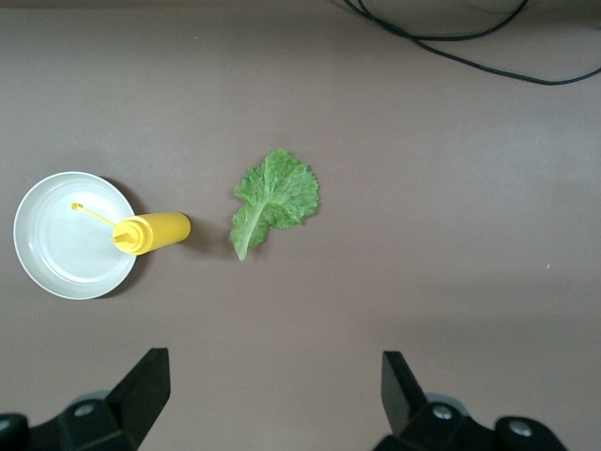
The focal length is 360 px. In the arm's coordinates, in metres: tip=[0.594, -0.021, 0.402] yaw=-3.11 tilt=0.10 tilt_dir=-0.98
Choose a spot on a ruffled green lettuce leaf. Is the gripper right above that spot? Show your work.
Ruffled green lettuce leaf: pixel (274, 201)
Where the gripper would land: (307, 256)
Offset right in the picture ≈ -0.046 m
Offset up in the picture ≈ 0.086 m
Picture right, in the arm's axes = (cos(yaw), sin(yaw)) = (cos(-3.11), sin(-3.11)) = (-1.000, -0.032)
Picture up, in the arm's axes = (-sin(yaw), cos(yaw)) = (0.032, -1.000)
Move = offset right × picture right + offset up × picture up = -0.046 × (-1.000, -0.032) + 0.086 × (0.032, -1.000) = (0.049, -0.085) m
New position = tip + move = (0.594, -0.021) + (0.049, -0.085) = (0.643, -0.106) m
Length of the move = √(0.049² + (-0.085)²) = 0.098 m
Lined up (within 0.02 m)? 0.098 ≥ 0.02, so no
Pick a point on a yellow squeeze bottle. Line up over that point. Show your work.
Yellow squeeze bottle: pixel (155, 232)
Where the gripper would land: (307, 256)
Offset right in the picture ≈ -0.184 m
Offset up in the picture ≈ 0.046 m
Picture right, in the arm's axes = (cos(yaw), sin(yaw)) = (cos(-3.11), sin(-3.11)) = (-1.000, -0.032)
Picture up, in the arm's axes = (-sin(yaw), cos(yaw)) = (0.032, -1.000)
Move = offset right × picture right + offset up × picture up = -0.184 × (-1.000, -0.032) + 0.046 × (0.032, -1.000) = (0.185, -0.040) m
New position = tip + move = (0.594, -0.021) + (0.185, -0.040) = (0.779, -0.061) m
Length of the move = √(0.185² + (-0.040)²) = 0.189 m
Lined up already (within 0.02 m)? 0.189 ≥ 0.02, so no
